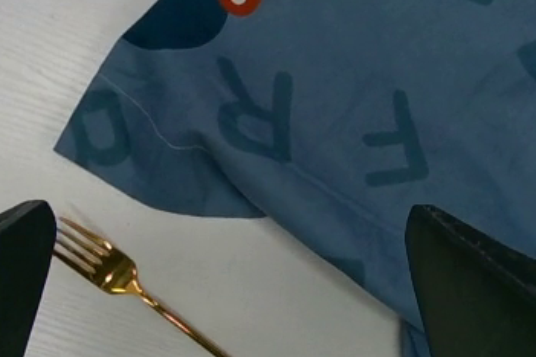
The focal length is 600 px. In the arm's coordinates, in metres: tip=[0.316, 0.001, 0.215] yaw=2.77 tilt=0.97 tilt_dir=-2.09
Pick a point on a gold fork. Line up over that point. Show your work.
Gold fork: at (190, 328)
Where the gripper would land: (169, 201)
Error right in the picture ~ 0.013 m
Error up in the picture ~ -0.073 m
Picture right, in the arm's axes = (cos(yaw), sin(yaw)) = (cos(2.77), sin(2.77)) = (-0.932, 0.363)
Picture up, in the arm's axes = (-sin(yaw), cos(yaw)) = (-0.363, -0.932)
Move = error right * picture right + error up * picture up = 0.013 * (-0.932, 0.363) + (-0.073) * (-0.363, -0.932) = (0.014, 0.073) m
Target = tip + move = (0.316, 0.001) + (0.014, 0.073) = (0.330, 0.074) m
Distance to move = sqrt(0.014**2 + 0.073**2) = 0.074 m
Lined up before moving (within 0.02 m)? 0.074 >= 0.02, so no
